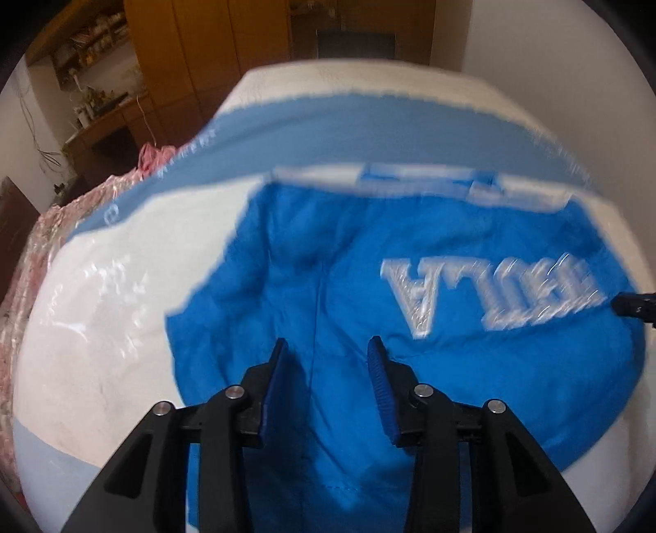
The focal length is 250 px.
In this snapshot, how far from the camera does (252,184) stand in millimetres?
265

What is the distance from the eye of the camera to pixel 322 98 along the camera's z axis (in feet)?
1.348

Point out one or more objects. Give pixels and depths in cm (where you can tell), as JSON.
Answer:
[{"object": "bed cover", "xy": [102, 320]}, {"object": "desk", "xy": [107, 122]}, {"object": "wide blue band", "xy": [369, 127]}, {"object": "pink patterned quilt", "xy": [37, 245]}, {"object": "bright blue padded jacket", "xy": [349, 295], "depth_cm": 16.0}]

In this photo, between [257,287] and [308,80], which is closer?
[257,287]

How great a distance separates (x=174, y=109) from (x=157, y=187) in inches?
71.32

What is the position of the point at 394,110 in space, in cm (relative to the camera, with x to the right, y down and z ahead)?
(12.3, -30.8, 37.6)

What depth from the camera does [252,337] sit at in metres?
0.150

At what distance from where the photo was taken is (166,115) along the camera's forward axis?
4.393 ft

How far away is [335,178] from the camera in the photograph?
26.4 centimetres

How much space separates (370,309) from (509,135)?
0.535 meters

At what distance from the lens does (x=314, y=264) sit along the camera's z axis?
0.561 feet

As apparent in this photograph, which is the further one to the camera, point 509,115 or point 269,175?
point 509,115

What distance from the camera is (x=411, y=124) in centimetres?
34.7

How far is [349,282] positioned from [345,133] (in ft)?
0.873

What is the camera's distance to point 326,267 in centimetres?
17.1

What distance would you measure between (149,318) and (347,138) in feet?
1.066

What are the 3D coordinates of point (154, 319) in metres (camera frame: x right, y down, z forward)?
(-0.156, 0.037, 0.186)

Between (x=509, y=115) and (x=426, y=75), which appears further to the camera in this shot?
(x=426, y=75)
